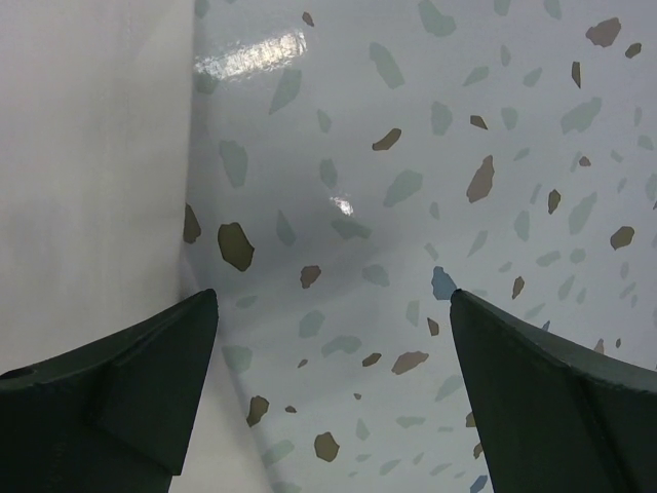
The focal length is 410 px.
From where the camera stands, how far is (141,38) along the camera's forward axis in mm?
127

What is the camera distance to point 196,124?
0.460 ft

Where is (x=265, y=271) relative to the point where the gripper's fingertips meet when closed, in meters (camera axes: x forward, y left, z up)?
(0.017, 0.028, 0.010)

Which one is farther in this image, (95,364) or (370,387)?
(370,387)

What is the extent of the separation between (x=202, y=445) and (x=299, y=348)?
0.199 feet

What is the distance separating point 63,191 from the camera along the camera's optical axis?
132 mm

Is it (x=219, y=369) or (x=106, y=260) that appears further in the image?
(x=219, y=369)

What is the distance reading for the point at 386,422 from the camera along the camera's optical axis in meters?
0.217

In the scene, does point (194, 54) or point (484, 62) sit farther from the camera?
point (484, 62)

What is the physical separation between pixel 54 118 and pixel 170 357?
0.279 feet

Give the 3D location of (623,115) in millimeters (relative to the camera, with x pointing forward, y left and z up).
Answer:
(207, -149, 71)

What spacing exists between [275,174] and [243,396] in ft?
0.329

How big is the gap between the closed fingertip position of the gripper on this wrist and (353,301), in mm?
37

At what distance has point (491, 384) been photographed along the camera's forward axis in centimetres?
11.2

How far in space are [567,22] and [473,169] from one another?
76mm

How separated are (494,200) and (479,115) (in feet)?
0.137

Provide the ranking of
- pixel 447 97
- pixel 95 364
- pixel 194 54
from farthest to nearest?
pixel 447 97, pixel 194 54, pixel 95 364

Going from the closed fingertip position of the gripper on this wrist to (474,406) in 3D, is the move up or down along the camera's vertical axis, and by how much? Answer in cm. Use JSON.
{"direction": "down", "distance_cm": 3.0}

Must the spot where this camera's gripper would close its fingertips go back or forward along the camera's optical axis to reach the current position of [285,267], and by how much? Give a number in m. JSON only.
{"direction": "forward", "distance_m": 0.019}

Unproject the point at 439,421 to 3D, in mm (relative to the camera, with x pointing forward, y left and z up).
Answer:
(232, -60, -97)

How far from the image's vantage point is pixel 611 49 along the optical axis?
0.191 meters

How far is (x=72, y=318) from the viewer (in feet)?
0.478

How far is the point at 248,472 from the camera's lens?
191 mm

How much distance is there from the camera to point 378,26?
0.495 ft

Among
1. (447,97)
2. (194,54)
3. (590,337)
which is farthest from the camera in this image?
(590,337)

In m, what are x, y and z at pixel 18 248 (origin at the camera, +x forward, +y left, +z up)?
(0.133, 0.106, 0.002)

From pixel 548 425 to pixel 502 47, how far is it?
155 mm
